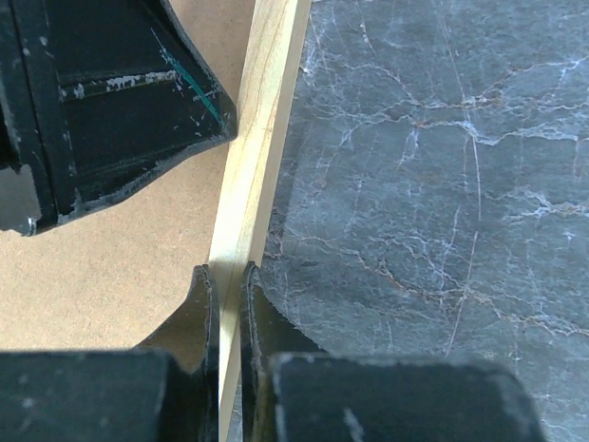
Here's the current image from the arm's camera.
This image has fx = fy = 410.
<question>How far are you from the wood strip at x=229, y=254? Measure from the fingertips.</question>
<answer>0.009 metres, roughly.</answer>
